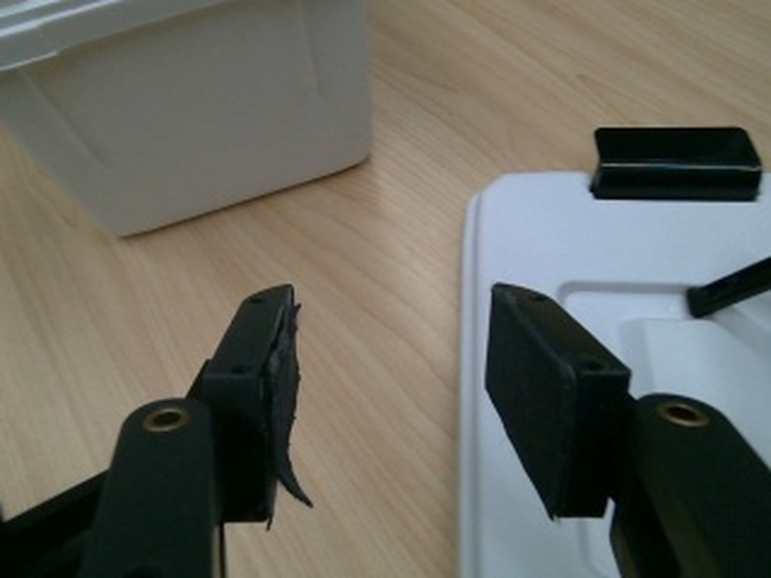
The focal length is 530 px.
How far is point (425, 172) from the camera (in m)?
0.289
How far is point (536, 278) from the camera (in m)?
0.223
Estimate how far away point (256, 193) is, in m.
0.285
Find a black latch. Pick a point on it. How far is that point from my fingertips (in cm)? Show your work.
Where the fingertips would meet: pixel (392, 319), depth: about 11.2 cm
Black latch: pixel (675, 160), depth: about 22.8 cm
Ahead = object depth - fingertip depth = 22.8 - 11.2 = 11.6 cm
Right of the fingertips: about 13.4 cm
Down from the fingertips: about -6.3 cm
Straight-line distance = sqrt(ahead^2 + right^2 + down^2) = sqrt(11.6^2 + 13.4^2 + (-6.3)^2) = 18.8 cm
